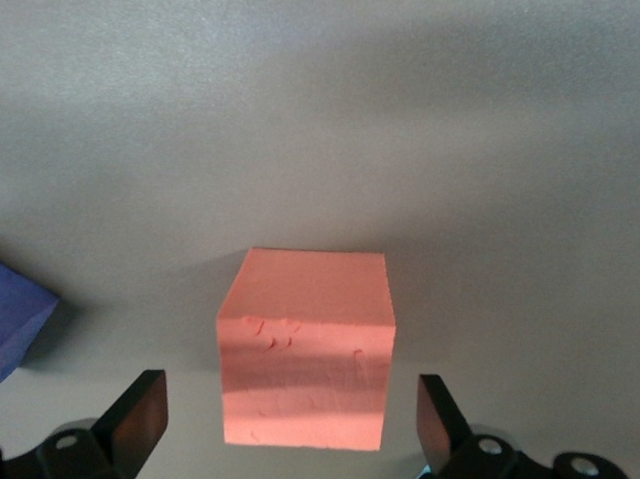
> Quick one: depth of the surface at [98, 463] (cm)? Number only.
9.3
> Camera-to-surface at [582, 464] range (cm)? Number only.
9.7
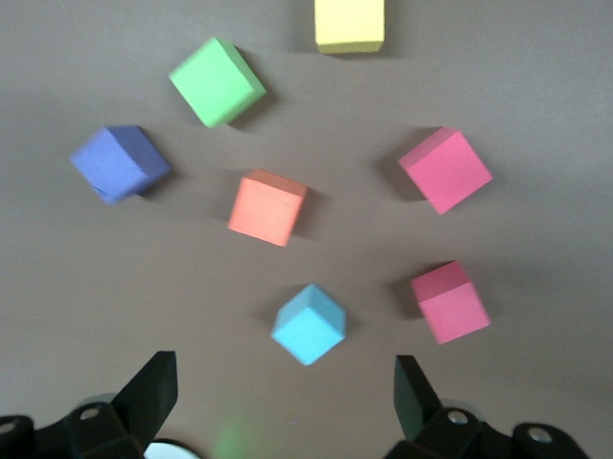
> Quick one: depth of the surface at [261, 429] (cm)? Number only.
57.1
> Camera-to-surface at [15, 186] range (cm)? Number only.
47.5
